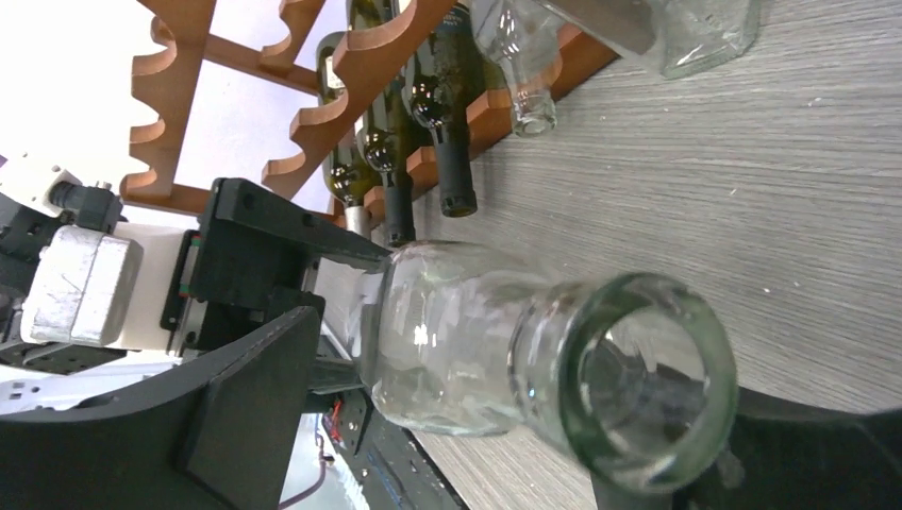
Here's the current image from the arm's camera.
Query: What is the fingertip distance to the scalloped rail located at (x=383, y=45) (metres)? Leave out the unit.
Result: 0.198
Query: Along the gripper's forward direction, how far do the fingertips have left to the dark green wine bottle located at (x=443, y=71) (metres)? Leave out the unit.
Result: 0.285
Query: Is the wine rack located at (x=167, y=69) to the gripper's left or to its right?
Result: left
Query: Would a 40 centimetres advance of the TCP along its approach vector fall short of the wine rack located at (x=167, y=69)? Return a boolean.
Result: False
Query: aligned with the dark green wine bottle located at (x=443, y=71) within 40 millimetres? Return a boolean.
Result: False
